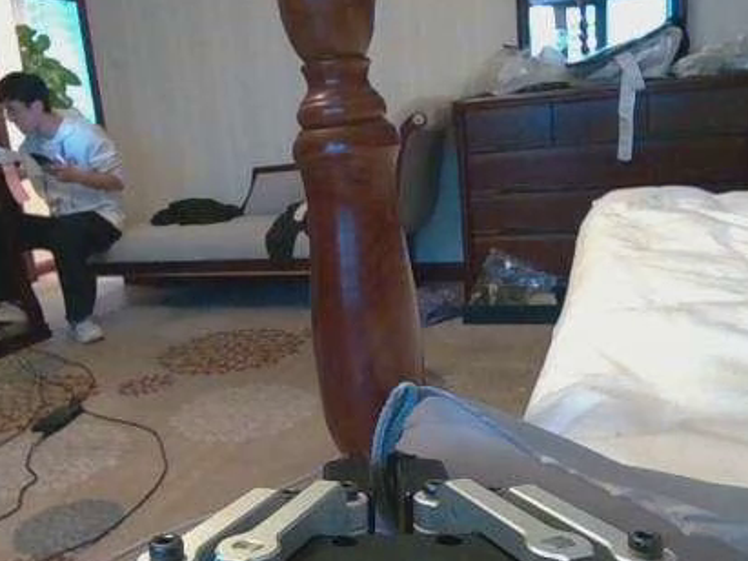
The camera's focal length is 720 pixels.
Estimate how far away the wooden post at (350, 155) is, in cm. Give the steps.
Physical size ≈ 8.3 cm
Opposite edges: (298, 161), (395, 151)
Apparent size = √((395 − 298)² + (161 − 151)²) = 98 px
Depth = focal length × physical size ÷ apparent size = 720 × 8.3 ÷ 98 = 61.0 cm
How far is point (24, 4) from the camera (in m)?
4.549
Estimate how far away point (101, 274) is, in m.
3.520
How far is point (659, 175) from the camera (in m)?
2.830
